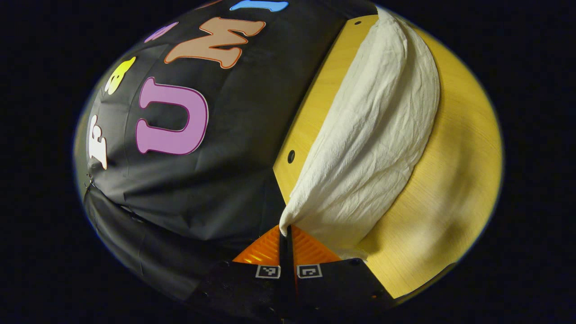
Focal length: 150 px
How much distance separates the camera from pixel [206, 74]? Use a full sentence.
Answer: Pixel [206, 74] is at a depth of 316 millimetres.
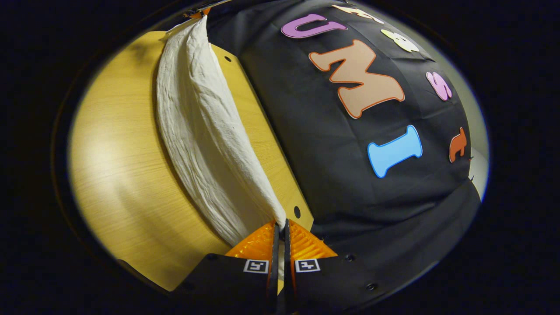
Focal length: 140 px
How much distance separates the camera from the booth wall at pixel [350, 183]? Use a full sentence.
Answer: The booth wall at pixel [350, 183] is at a depth of 526 millimetres.
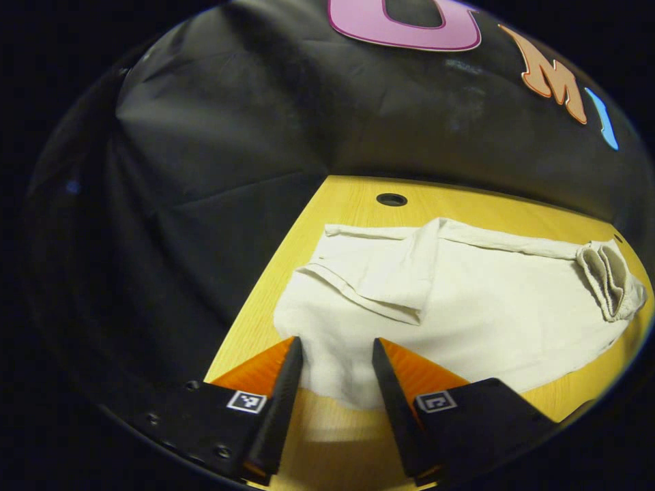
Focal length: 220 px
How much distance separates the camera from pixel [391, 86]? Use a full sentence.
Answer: Pixel [391, 86] is at a depth of 285 millimetres.
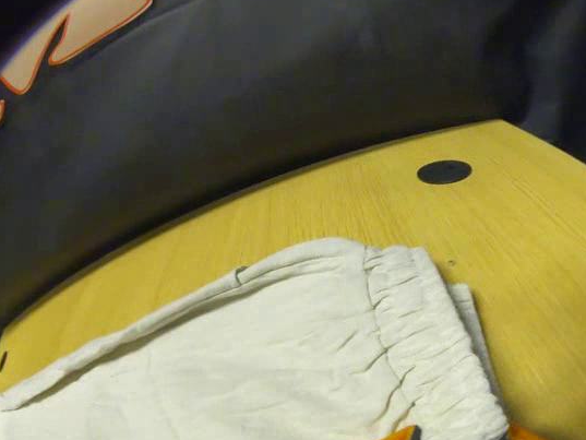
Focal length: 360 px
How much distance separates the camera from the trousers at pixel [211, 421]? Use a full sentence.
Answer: The trousers at pixel [211, 421] is at a depth of 162 millimetres.
